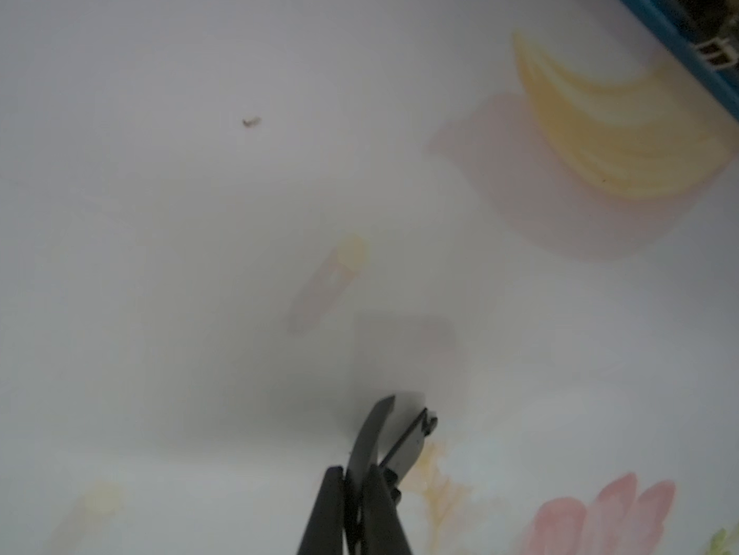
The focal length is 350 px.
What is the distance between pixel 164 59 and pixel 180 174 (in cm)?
2.5

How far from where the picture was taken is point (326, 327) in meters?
0.112

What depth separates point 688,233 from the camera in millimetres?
163

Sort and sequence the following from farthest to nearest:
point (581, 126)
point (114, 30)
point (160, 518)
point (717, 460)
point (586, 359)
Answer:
point (717, 460) → point (586, 359) → point (581, 126) → point (160, 518) → point (114, 30)

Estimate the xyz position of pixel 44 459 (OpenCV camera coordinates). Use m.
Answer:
(-0.089, 0.047, 0.091)

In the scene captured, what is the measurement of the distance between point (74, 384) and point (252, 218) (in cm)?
6.3

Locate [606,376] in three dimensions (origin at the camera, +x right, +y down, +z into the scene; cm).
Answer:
(10.7, 4.2, 16.5)

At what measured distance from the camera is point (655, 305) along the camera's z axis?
16.6 cm

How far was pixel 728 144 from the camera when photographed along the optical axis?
160mm

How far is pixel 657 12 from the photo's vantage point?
12.4 centimetres

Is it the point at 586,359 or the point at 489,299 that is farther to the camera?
the point at 586,359

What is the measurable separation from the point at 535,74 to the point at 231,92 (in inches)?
3.79

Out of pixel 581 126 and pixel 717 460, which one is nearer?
pixel 581 126

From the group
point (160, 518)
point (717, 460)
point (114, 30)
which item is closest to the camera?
point (114, 30)

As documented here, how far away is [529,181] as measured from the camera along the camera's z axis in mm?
128

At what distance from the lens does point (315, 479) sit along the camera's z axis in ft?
0.400

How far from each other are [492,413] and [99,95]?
0.523 ft

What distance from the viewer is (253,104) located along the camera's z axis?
9.2 cm

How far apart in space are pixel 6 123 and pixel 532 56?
145 millimetres

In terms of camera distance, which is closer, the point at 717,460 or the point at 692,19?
the point at 692,19

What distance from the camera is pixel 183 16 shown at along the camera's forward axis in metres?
0.083

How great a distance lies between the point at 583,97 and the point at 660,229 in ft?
0.223

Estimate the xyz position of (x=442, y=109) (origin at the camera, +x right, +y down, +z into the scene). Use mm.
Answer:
(22, -48, 111)
